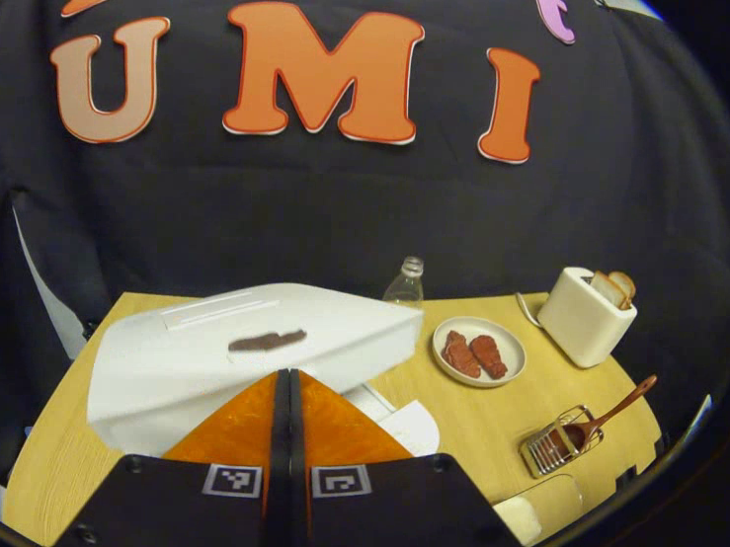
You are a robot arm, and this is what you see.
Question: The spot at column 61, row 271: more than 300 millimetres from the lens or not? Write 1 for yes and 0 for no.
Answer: 1

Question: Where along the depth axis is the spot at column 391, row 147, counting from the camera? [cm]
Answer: I'd say 53.9 centimetres.

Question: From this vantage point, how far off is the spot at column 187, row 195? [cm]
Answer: Looks like 52.7 centimetres.

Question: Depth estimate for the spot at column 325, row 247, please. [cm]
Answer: 64.5 centimetres or so.

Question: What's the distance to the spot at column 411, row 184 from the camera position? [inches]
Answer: It's 23.3 inches away.

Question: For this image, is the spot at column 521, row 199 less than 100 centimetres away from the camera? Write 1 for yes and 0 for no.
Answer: 1

